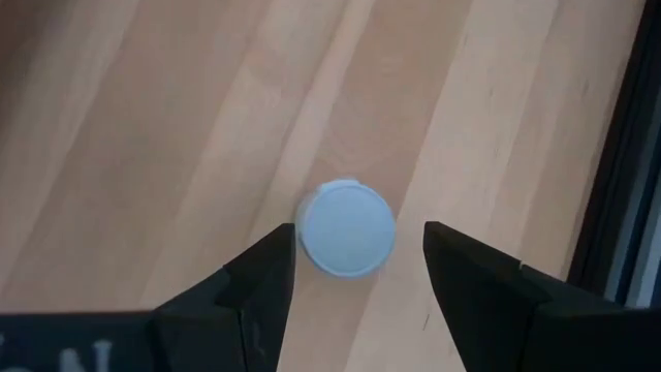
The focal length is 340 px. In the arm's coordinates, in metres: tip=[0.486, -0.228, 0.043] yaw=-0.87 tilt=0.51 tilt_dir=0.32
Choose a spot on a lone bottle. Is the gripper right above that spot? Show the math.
Lone bottle: pixel (346, 227)
Going straight down, the gripper lands at: (360, 244)
Offset right in the picture ≈ -0.009 m
Offset up in the picture ≈ 0.005 m
Picture right, in the arm's axes = (cos(yaw), sin(yaw)) = (cos(-0.87), sin(-0.87)) = (0.645, -0.764)
Picture up, in the arm's axes = (-sin(yaw), cos(yaw)) = (0.764, 0.645)
Move = offset right · picture right + offset up · picture up = -0.009 · (0.645, -0.764) + 0.005 · (0.764, 0.645) = (-0.002, 0.010) m
Target = tip + move = (0.486, -0.228) + (-0.002, 0.010) = (0.484, -0.218) m
Length of the move = √((-0.002)² + 0.010²) = 0.010 m
Lined up (within 0.02 m)? 0.010 < 0.02, so yes
